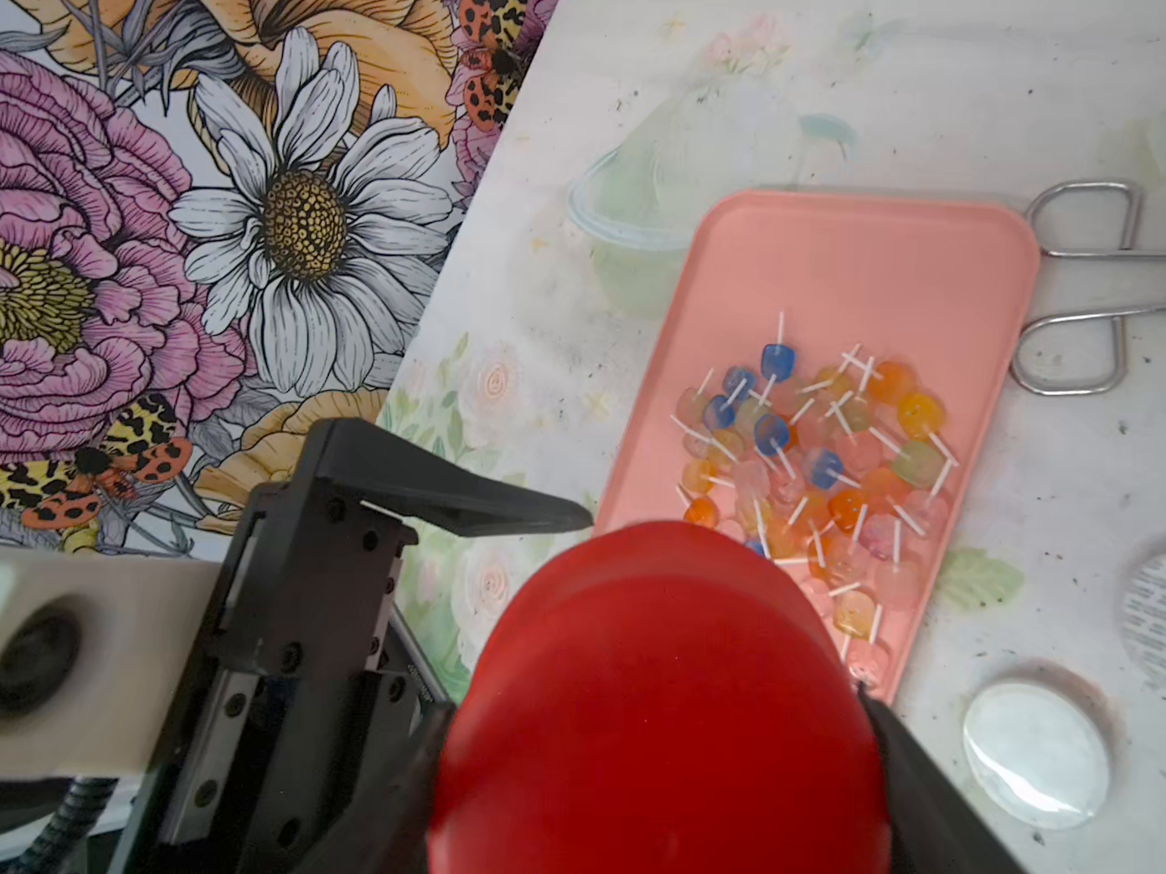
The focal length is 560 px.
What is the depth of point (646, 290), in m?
0.456
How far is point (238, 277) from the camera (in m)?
0.553
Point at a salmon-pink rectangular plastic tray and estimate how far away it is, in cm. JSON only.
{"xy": [902, 276], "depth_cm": 33.1}
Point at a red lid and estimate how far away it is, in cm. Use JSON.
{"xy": [662, 743], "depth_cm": 7.3}
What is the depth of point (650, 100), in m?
0.504
